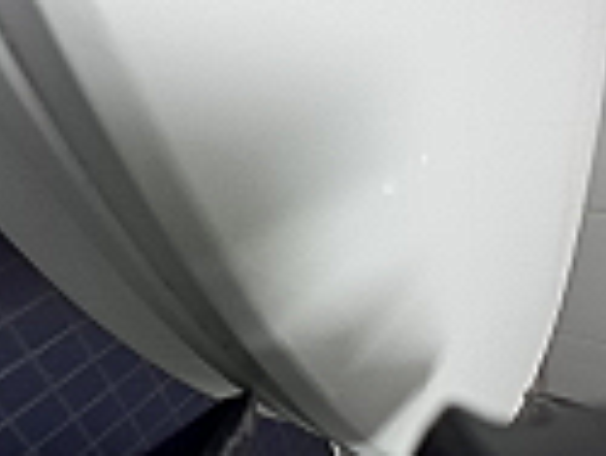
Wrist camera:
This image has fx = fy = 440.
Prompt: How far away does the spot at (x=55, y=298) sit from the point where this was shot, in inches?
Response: 19.5 in

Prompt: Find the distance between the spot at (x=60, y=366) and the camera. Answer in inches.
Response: 19.9 in

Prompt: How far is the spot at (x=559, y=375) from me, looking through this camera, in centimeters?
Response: 48.6 cm

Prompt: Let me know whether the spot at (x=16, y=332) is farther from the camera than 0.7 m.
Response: no

